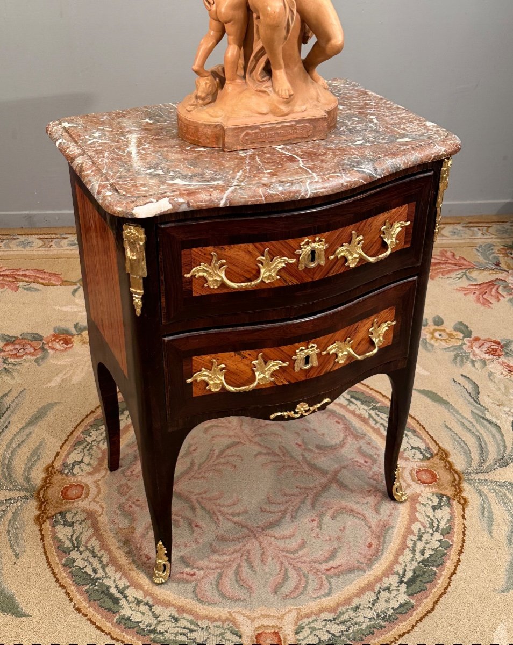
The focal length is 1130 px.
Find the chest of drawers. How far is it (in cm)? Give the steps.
Position in the image: (249, 274)
Edges: (94, 360), (458, 147)
Span in pixels = sqrt((458 - 94)^2 + (360 - 147)^2) = 422 px
Actual span ≈ 59.3 cm
Depth = focal length * actual span / span in pixels = 1130 * 59.3 / 422 = 158.8 cm
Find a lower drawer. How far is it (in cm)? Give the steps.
Position in the image: (287, 355)
Edges: (167, 388), (411, 319)
Span in pixels = sqrt((411 - 167)^2 + (388 - 319)^2) = 254 px
Actual span ≈ 36.6 cm
Depth = focal length * actual span / span in pixels = 1130 * 36.6 / 254 = 162.8 cm
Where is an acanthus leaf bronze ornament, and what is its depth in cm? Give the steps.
Position in the image: (221, 267)
Edges: (185, 277), (294, 261)
Span in pixels = sqrt((294 - 185)^2 + (277 - 261)^2) = 110 px
Actual span ≈ 14.8 cm
Depth = focal length * actual span / span in pixels = 1130 * 14.8 / 110 = 152.0 cm
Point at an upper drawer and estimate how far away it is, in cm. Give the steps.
Position in the image: (290, 255)
Edges: (162, 288), (424, 220)
Span in pixels = sqrt((424 - 162)^2 + (288 - 220)^2) = 271 px
Actual span ≈ 36.8 cm
Depth = focal length * actual span / span in pixels = 1130 * 36.8 / 271 = 153.4 cm
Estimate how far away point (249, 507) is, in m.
1.948
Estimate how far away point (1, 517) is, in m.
1.919
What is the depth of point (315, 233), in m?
1.540
